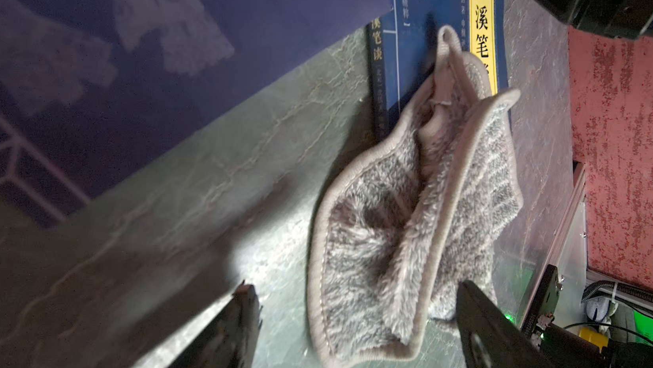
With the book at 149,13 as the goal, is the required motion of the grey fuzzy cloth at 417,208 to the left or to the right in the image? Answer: left
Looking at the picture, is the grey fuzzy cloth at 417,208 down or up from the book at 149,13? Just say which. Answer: down
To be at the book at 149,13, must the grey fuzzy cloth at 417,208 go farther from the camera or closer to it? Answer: closer
